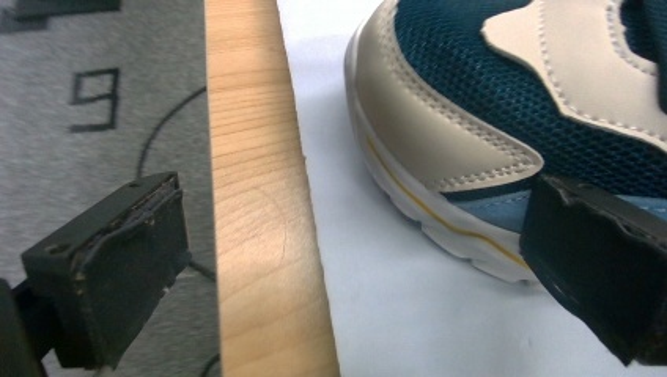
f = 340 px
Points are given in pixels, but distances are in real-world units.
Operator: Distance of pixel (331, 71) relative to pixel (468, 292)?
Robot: 4.1 inches
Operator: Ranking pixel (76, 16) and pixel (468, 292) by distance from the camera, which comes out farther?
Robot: Pixel (76, 16)
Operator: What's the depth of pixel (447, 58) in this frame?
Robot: 3.8 inches
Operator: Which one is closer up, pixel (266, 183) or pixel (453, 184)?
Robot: Pixel (453, 184)
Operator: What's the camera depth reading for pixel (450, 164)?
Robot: 3.4 inches
